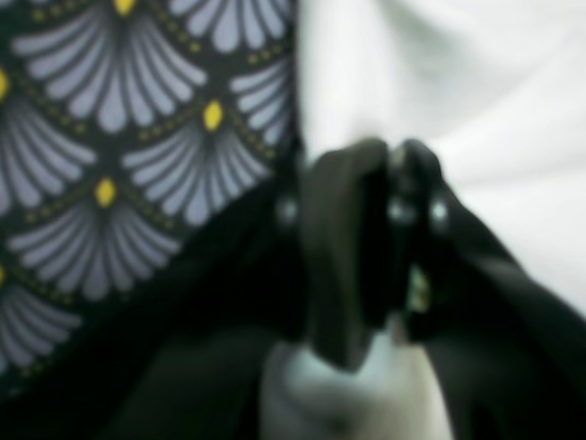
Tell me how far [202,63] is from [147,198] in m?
0.034

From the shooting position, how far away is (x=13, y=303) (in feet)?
0.391

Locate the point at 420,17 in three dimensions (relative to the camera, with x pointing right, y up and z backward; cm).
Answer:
(3.1, 4.9, -11.2)

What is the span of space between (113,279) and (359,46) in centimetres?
8.1

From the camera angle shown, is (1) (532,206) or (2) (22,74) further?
(1) (532,206)

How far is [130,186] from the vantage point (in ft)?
0.388

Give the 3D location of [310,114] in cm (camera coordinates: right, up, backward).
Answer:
(0.5, 2.5, -11.4)

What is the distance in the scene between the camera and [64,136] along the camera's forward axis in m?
0.111

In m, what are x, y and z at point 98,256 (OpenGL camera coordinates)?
(-0.045, -0.008, -0.121)

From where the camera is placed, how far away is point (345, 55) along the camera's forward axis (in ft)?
0.365

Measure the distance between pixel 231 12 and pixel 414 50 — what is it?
0.146 ft

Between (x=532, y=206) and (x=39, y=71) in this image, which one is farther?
(x=532, y=206)

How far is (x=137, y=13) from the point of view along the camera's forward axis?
10.6 cm

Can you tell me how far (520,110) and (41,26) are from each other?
0.382 ft

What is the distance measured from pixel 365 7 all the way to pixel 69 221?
0.084 meters

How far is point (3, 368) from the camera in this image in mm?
123

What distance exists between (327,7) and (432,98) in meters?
0.035

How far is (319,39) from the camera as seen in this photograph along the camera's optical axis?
0.362 ft

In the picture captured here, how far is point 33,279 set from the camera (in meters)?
0.118

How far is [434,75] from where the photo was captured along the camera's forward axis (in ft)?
0.394
